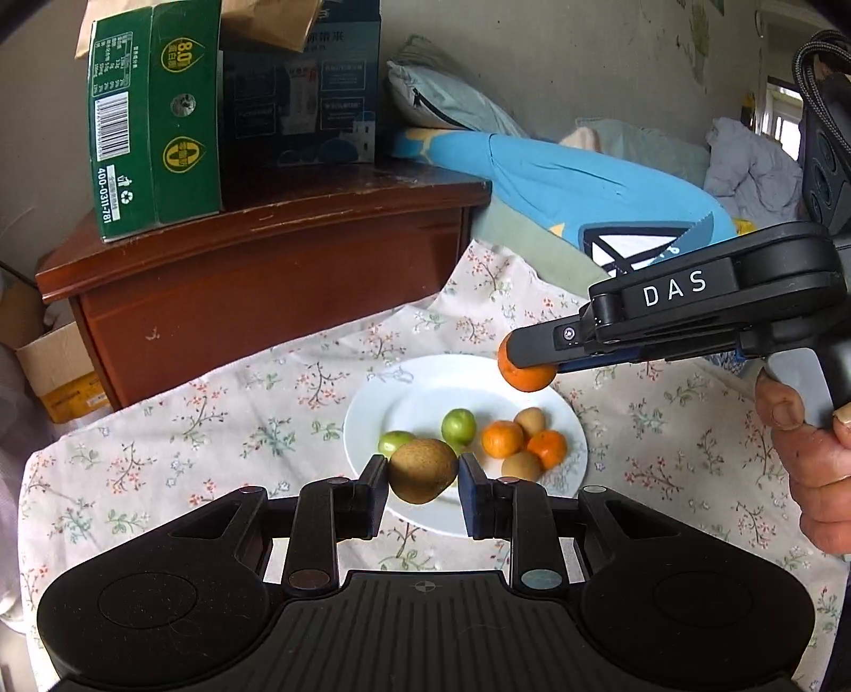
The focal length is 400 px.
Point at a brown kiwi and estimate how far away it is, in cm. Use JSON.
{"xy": [423, 469], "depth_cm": 14.3}
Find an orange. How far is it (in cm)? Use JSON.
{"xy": [526, 377], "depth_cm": 18.5}
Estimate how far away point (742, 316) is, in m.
0.09
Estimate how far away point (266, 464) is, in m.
0.30
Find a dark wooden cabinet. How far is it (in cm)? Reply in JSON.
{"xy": [266, 277], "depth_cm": 36.0}
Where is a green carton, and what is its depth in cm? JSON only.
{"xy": [154, 117], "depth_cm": 20.8}
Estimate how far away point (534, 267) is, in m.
0.43
